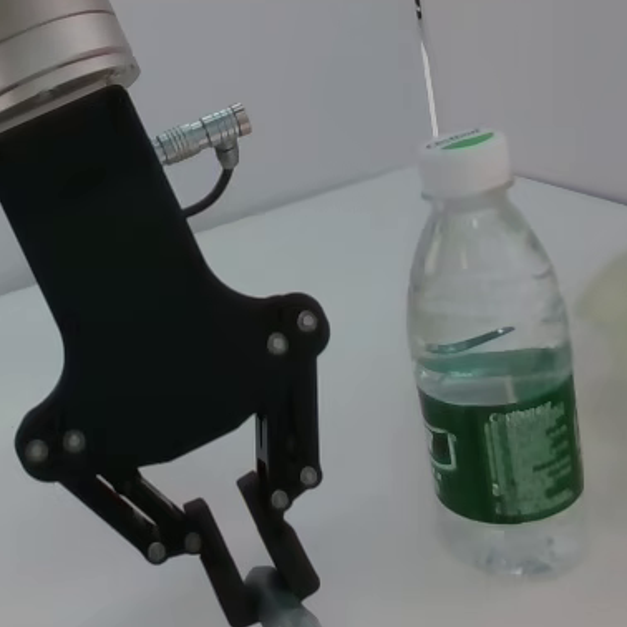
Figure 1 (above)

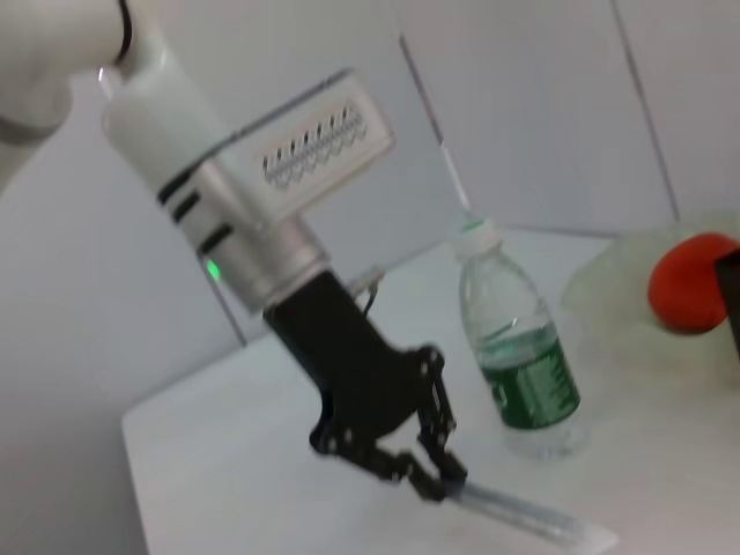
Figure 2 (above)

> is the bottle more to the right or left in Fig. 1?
right
